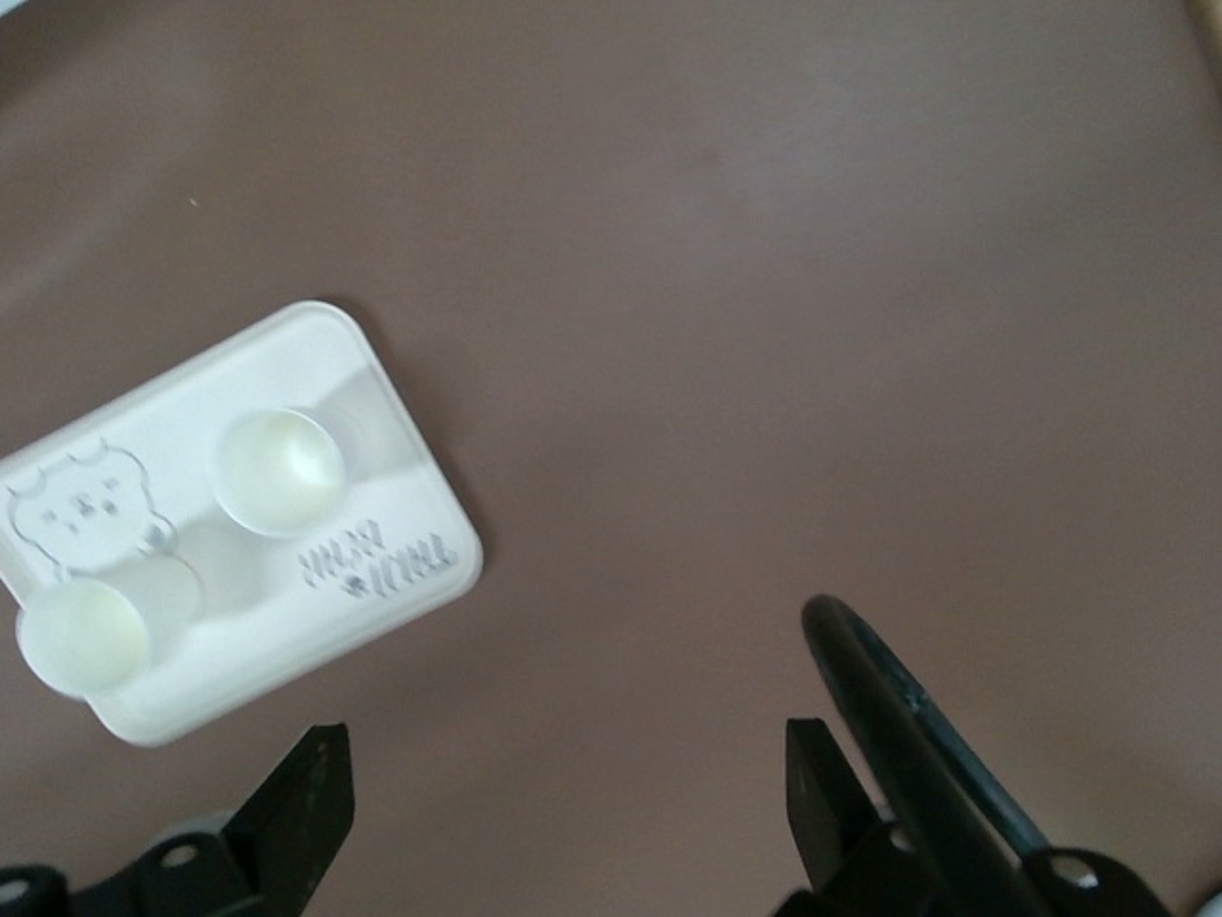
Input: Find the true width of the white cup near (277,469). A rough figure will do.
Output: 3 inches
